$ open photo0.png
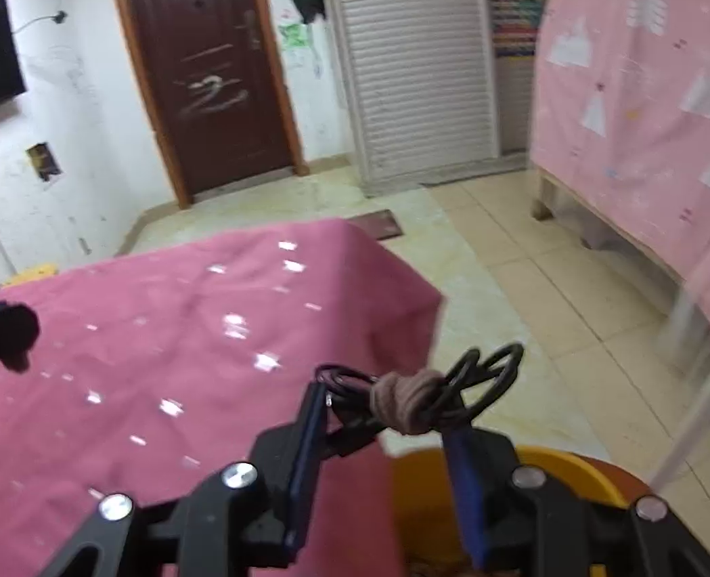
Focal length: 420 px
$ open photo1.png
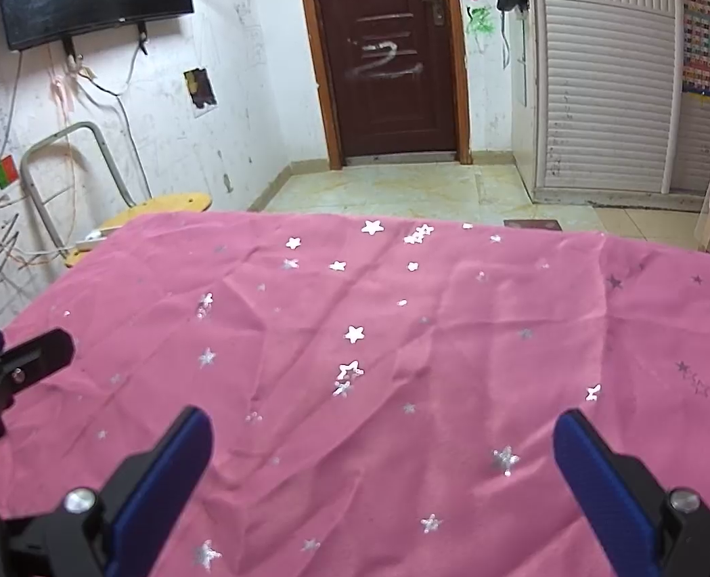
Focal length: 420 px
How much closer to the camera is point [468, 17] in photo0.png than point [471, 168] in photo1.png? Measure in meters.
0.73 metres.
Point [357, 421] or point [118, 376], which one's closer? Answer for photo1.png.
Point [357, 421].
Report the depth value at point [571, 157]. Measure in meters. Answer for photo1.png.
1.75 metres.
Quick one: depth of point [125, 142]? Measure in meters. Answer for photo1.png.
1.25 metres.
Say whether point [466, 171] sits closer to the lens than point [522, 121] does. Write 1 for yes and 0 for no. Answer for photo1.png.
0
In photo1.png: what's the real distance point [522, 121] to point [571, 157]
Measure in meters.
0.37 metres.
